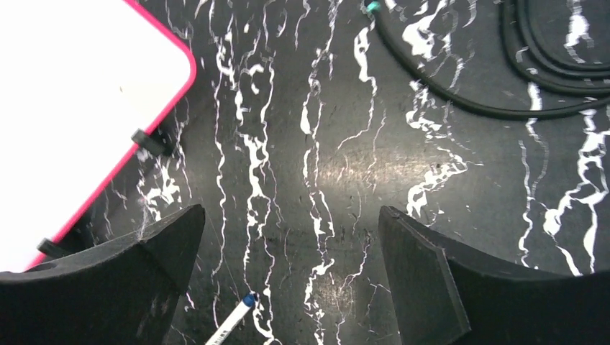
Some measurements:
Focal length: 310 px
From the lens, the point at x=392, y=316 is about 26.9 cm away.
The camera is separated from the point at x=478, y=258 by 8.1 cm.
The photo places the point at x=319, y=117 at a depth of 30.0 cm.
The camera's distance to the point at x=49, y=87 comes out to 26.0 cm.
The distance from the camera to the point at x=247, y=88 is 31.9 cm.
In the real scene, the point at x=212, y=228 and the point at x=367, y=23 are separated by 25.2 cm, point to point.
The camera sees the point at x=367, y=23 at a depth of 29.8 cm.
